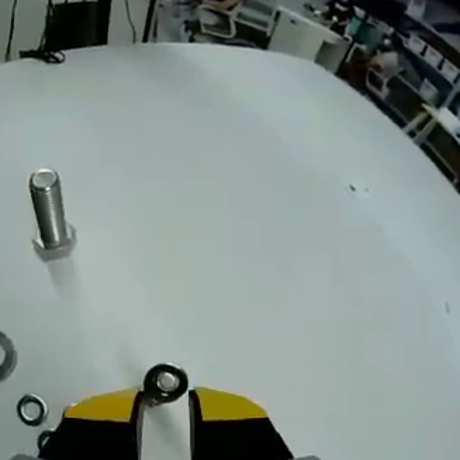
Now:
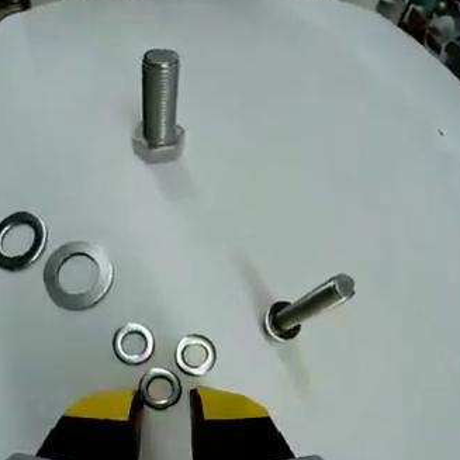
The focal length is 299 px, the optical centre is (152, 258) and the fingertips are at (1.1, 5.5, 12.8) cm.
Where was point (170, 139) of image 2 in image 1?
[63, 241]
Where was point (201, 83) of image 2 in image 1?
[118, 155]
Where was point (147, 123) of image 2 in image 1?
[42, 228]
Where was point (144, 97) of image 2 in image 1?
[36, 211]
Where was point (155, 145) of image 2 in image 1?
[50, 246]
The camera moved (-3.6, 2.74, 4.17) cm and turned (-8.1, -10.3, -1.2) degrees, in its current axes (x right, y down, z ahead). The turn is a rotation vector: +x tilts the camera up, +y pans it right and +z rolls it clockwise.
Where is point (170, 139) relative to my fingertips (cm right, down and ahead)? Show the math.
Same point in image 1: (63, 241)
Lens distortion: too large to triangulate
Depth by eye ~ 16.8 cm
Right of the camera ~ 1.1 cm
Down from the camera ~ -7.1 cm
From the fingertips = (right, down, depth) - fingertips = (1.1, -7.1, 16.8) - (1.1, 5.5, 12.8) = (0.0, -12.6, 4.0) cm
Between the fingers? no
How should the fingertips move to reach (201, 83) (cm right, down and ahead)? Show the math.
Same point in image 1: (118, 155)
Lens distortion: too large to triangulate
Depth by eye ~ 21.3 cm
Right of the camera ~ 4.0 cm
Down from the camera ~ -14.4 cm
From the fingertips = (right, down, depth) - fingertips = (4.0, -14.4, 21.3) - (1.1, 5.5, 12.8) = (2.9, -19.9, 8.5) cm
Between the fingers? no
